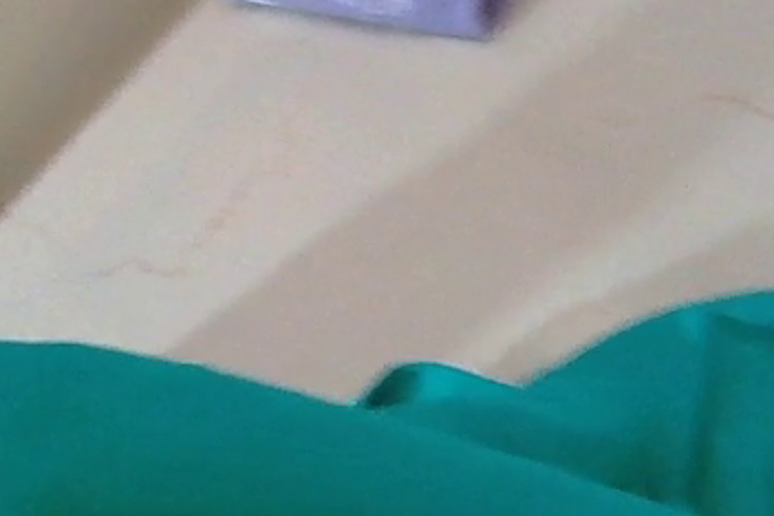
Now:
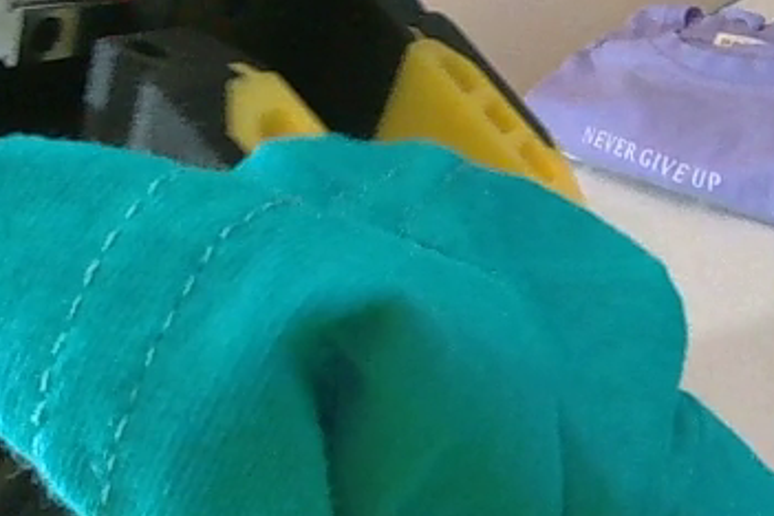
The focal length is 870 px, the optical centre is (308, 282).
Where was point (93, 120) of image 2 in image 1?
out of view
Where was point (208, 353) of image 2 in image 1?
moved
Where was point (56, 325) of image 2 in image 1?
moved
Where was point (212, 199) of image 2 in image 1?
moved
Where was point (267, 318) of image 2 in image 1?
moved
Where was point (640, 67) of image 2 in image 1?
out of view
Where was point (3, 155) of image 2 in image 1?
moved
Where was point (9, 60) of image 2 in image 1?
out of view
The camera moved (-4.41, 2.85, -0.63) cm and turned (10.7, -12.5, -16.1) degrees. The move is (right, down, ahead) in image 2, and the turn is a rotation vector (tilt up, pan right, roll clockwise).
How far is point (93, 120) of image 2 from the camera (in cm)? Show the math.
Same point in image 1: out of view, so can't triangulate
Depth by eye ≈ 12.9 cm
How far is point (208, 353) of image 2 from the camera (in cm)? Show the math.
Same point in image 1: it moved, so can't triangulate
Depth by eye ≈ 6.6 cm
